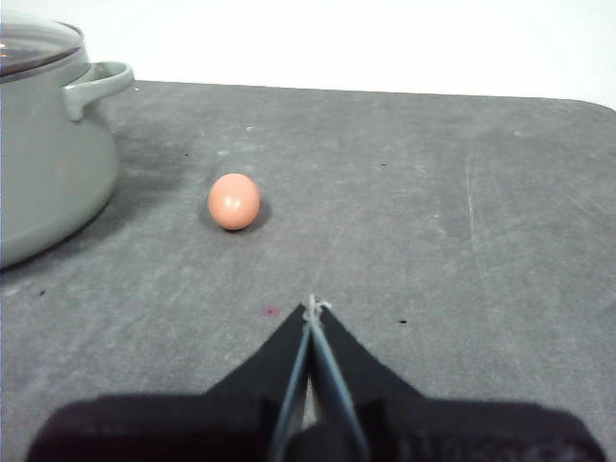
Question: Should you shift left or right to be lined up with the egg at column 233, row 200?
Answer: Left

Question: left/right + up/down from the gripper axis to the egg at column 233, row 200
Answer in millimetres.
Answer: Left 66 millimetres, then down 32 millimetres

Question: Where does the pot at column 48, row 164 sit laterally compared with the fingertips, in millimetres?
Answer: Left 180 millimetres

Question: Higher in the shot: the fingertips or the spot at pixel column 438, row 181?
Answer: The spot at pixel column 438, row 181

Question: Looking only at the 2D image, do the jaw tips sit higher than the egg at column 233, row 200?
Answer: No

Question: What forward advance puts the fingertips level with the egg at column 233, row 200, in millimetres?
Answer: About 220 millimetres

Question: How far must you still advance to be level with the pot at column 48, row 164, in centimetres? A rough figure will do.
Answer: About 18 centimetres

